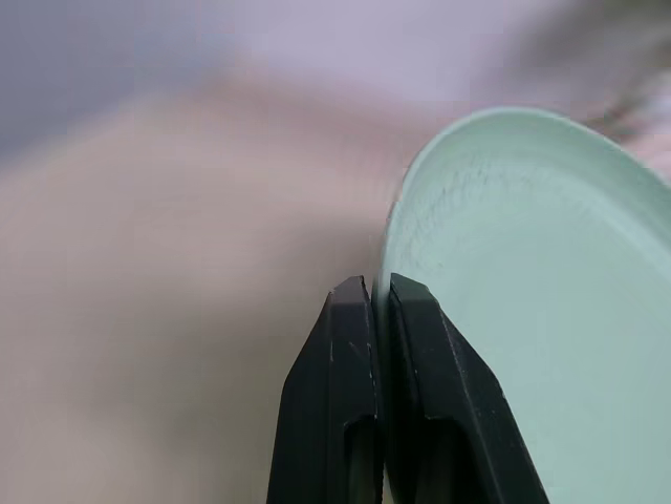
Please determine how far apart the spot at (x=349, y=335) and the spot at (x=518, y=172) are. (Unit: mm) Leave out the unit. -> 131
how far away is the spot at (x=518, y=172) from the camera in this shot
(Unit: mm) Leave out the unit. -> 170
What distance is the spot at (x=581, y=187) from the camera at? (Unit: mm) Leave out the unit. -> 184
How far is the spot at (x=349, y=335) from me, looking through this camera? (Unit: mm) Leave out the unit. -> 71
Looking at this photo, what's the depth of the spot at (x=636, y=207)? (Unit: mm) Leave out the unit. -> 186
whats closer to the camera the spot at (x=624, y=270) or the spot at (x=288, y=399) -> spot at (x=288, y=399)
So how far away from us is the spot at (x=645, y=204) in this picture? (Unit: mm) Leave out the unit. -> 184
